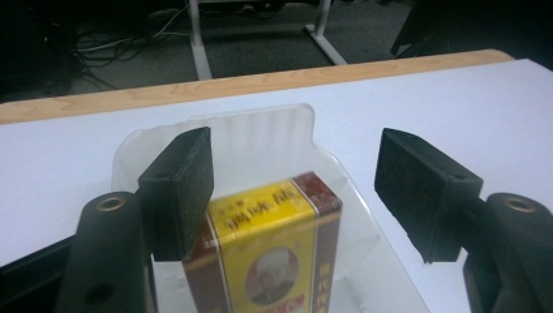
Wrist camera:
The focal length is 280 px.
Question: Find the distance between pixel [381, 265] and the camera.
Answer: 6.8 in

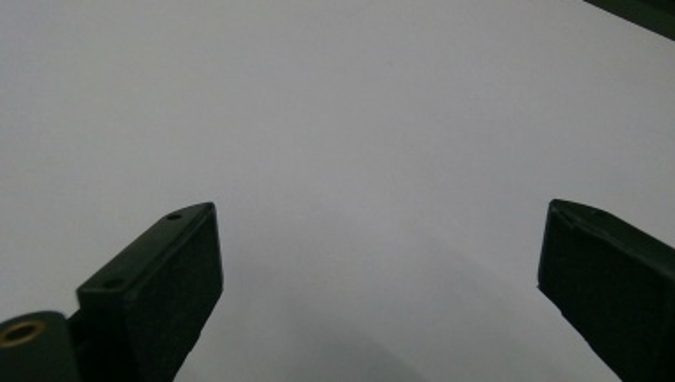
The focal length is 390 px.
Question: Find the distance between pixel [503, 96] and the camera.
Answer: 9.3 in

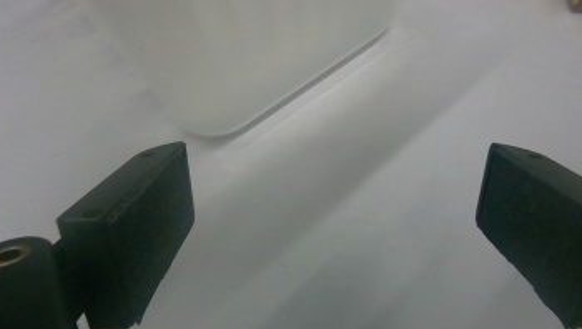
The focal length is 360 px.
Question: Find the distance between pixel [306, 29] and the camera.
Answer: 5.9 in

